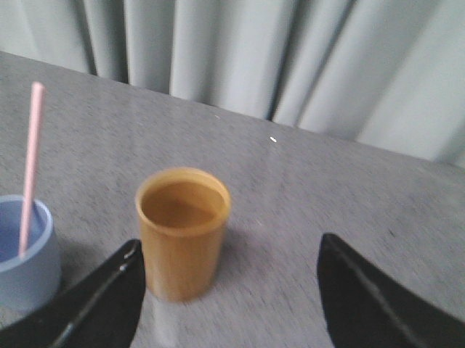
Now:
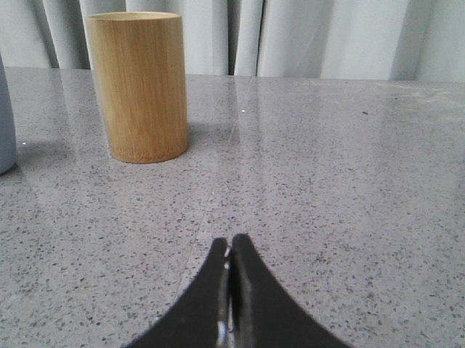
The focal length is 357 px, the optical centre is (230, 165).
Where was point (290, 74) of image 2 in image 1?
[331, 129]
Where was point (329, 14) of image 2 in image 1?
[389, 81]
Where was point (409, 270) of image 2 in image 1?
out of view
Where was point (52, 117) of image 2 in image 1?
[93, 188]
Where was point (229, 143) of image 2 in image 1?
[253, 275]
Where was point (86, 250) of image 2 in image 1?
out of view
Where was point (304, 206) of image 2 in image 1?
out of view
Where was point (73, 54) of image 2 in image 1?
[113, 60]
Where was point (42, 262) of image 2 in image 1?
out of view
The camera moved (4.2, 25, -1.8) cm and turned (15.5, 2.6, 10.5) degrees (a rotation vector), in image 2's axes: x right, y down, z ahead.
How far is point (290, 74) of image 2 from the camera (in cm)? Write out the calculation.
Same point in image 1: (331, 129)
Lens distortion: small
Corrected for the turn = (331, 129) rotated by (-15.5, -2.6, -10.5) degrees = (315, 209)
Parallax in y = 209 - 74 = 135 px
Pixels from centre = 209 - 165 = 44 px
Depth = (focal length * move down - pixels from centre * move ahead) / parallax = (357 * 25 - 44 * (-1.8)) / 135 = (8925 - (-79.2)) / 135 = 9004.2 / 135 = 66.7 cm
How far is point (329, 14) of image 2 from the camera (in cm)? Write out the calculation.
Same point in image 1: (389, 81)
Lens distortion: small
Corrected for the turn = (389, 81) rotated by (-15.5, -2.6, -10.5) degrees = (356, 155)
Parallax in y = 155 - 14 = 141 px
Pixels from centre = 155 - 165 = -10 px
Depth = (focal length * move down - pixels from centre * move ahead) / parallax = (357 * 25 - (-10) * (-1.8)) / 141 = (8925 - 18) / 141 = 8907 / 141 = 63.2 cm
